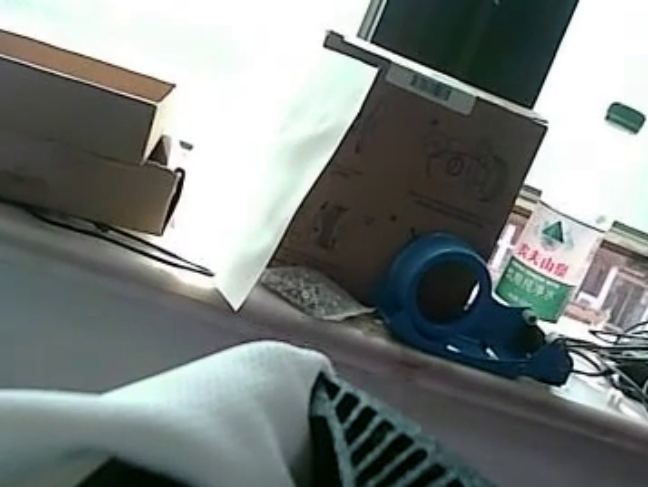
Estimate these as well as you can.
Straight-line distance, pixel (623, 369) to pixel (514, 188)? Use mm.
About 216 mm
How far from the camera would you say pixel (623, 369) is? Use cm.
About 76.3 cm
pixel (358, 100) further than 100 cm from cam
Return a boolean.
False
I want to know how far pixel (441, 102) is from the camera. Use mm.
About 648 mm
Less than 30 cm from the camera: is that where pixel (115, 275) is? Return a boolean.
False
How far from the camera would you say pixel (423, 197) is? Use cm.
About 67.0 cm
